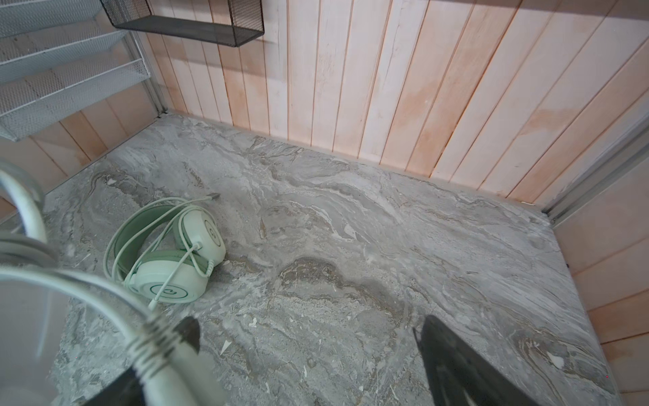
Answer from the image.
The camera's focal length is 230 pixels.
Work out how far left or right the mint-green headset @ column 176, row 253 is from the claw.
1. right by 7.5 inches
2. left by 7.5 inches
-> 2.
tcp to the mint-green headset @ column 176, row 253 along the approach axis, how far
1. 8.1 inches
2. 5.4 inches
3. 12.0 inches
-> 1.
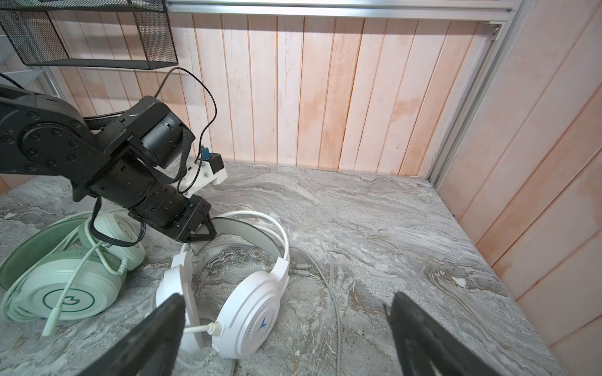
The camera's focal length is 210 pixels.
Work out how far left or right the white headset @ column 251, row 312 is from the claw.
1. right by 1.4 inches
2. left by 1.4 inches
-> 2.
tcp to the white headset @ column 251, row 312 along the approach axis, how far
1. 2.2 inches
2. 3.2 inches
3. 1.5 inches
4. 4.8 inches
-> 2.
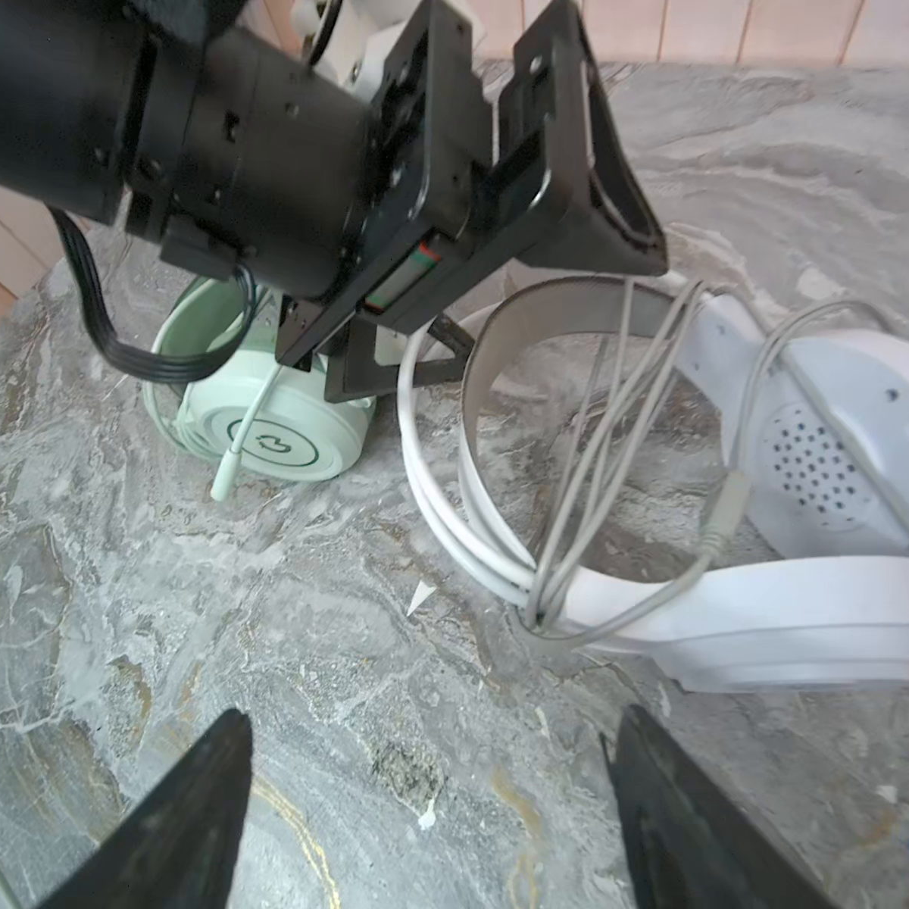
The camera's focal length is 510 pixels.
Work out how far left or right the white headphones @ column 856, row 449 is from the claw.
1. left by 6.1 inches
2. right by 6.1 inches
-> 2.
tcp to the white headphones @ column 856, row 449 along the approach axis, how far
1. 2.6 inches
2. 5.7 inches
3. 3.8 inches
4. 8.5 inches
-> 3.
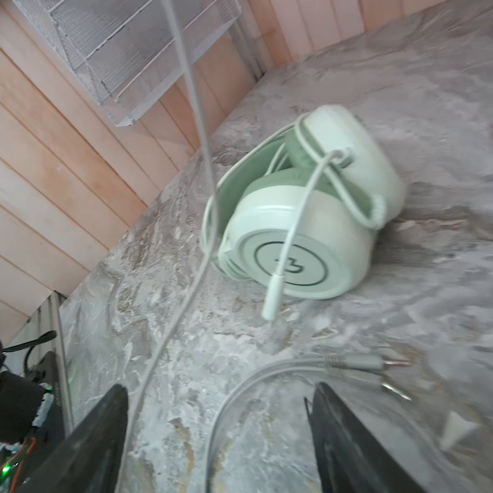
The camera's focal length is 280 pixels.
Work out how far left or right the plugs @ column 367, row 363 is from the claw.
1. right by 3.8 inches
2. left by 3.8 inches
-> 1.
tcp to the plugs @ column 367, row 363 along the approach axis, how far
1. 10.3 inches
2. 21.5 inches
3. 5.0 inches
4. 2.4 inches
-> 4.
